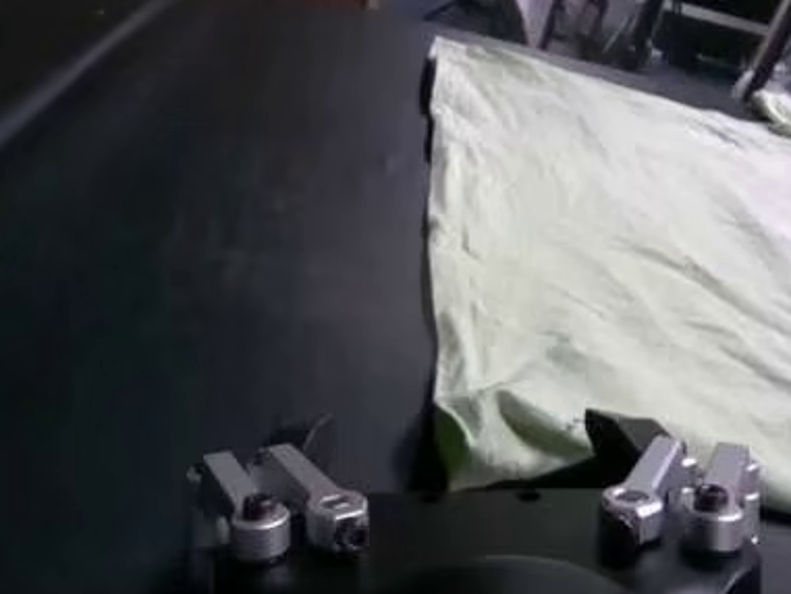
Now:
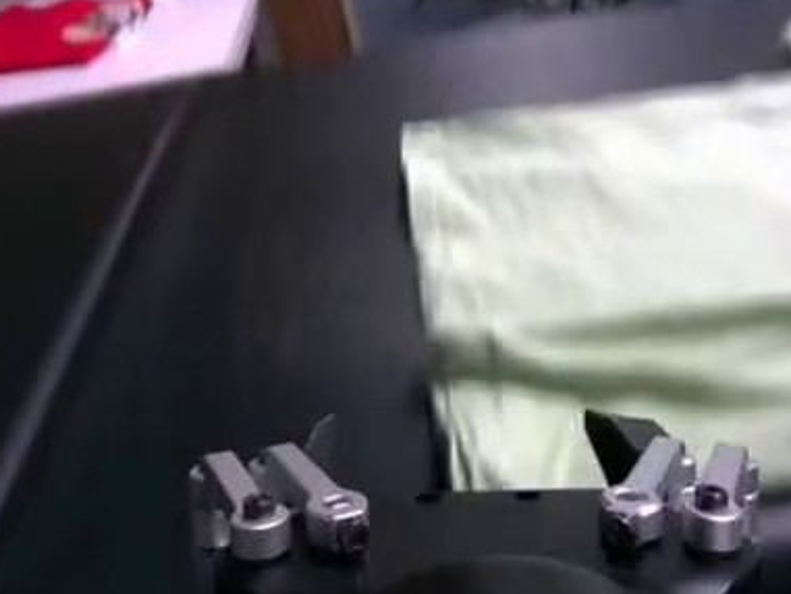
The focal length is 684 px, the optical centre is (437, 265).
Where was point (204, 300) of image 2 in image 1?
[139, 185]
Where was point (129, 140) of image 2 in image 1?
out of view
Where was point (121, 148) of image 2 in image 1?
[95, 0]
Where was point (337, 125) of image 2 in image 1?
[344, 69]
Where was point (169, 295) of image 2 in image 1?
[97, 166]
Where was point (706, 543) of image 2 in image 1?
on the gripper
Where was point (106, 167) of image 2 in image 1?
[71, 11]
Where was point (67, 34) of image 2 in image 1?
out of view
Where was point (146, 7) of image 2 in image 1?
out of view
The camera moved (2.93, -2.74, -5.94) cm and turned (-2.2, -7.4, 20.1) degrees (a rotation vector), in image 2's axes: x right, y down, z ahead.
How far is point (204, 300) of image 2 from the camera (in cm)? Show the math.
Match in image 1: (139, 185)
Lens distortion: small
Corrected for the turn = (139, 185) rotated by (2.2, 7.4, -20.1) degrees = (224, 251)
Parallax in y = 251 - 300 = -49 px
Pixels from centre = 251 - 265 = -14 px
Depth = (focal length * move down - pixels from centre * move ahead) / parallax = (684 * (-2.74) - (-14) * (-5.94)) / (-49) = (-1874.16 - 83.16) / (-49) = -1957.32 / (-49) = 39.9 cm
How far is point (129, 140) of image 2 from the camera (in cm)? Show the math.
Match in image 1: out of view, so can't triangulate
Depth ~ 59.9 cm
